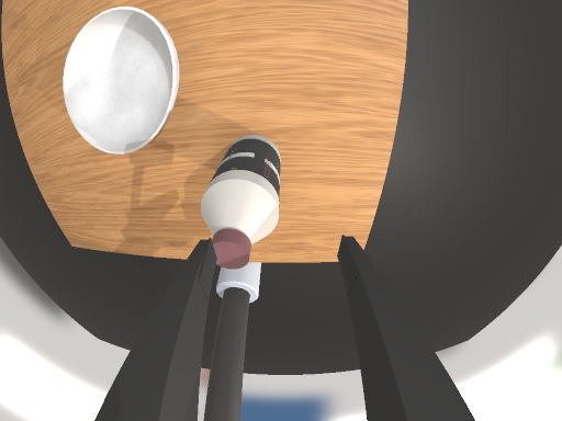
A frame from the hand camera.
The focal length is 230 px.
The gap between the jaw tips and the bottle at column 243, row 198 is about 60 mm.
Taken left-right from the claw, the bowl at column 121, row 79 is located 196 mm to the left.
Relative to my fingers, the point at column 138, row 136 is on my left.
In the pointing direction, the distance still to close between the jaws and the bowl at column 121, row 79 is 182 mm.
